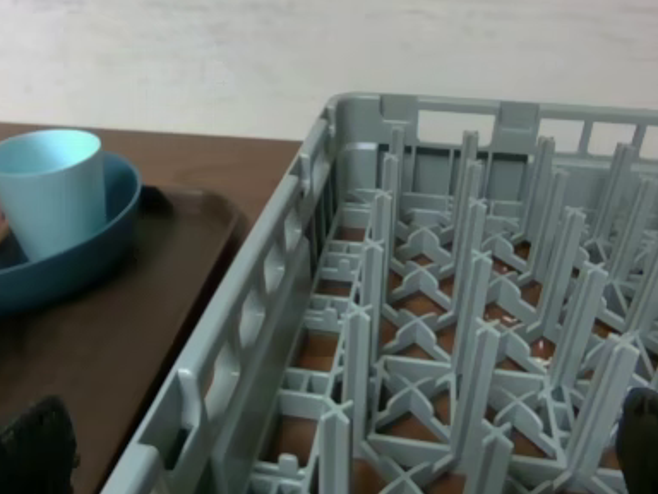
Measured from the camera, the point at x=634, y=103 is 54.0cm away.
From the viewpoint of this photo, the point at x=86, y=326 is 35.7cm away.
From the look of it, the point at x=201, y=247 is 43.2cm from the camera.
The distance from the camera to the point at x=191, y=162 is 57.0cm.
